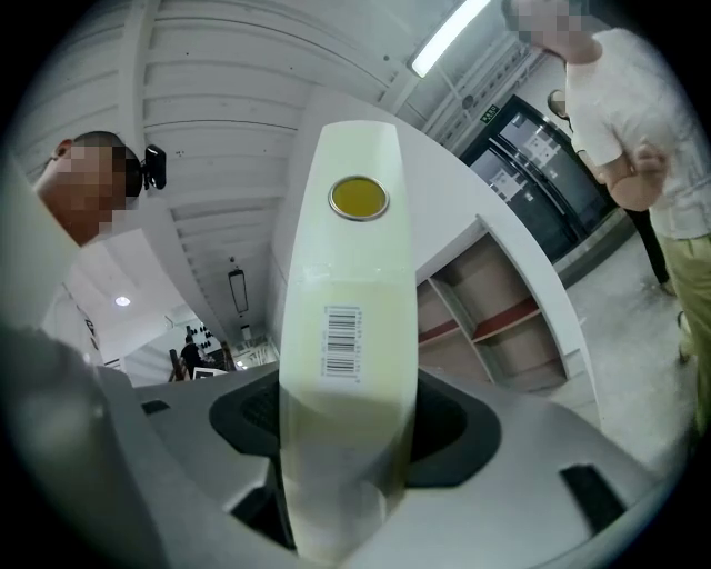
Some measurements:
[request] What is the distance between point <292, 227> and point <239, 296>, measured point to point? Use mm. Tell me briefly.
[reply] Approximately 1482 millimetres.
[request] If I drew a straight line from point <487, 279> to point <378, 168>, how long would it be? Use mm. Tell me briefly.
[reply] 632 millimetres or so.
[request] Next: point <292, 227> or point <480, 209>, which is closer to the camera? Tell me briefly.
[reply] Looks like point <480, 209>.
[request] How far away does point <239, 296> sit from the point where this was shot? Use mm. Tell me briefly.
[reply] Close to 2196 millimetres.
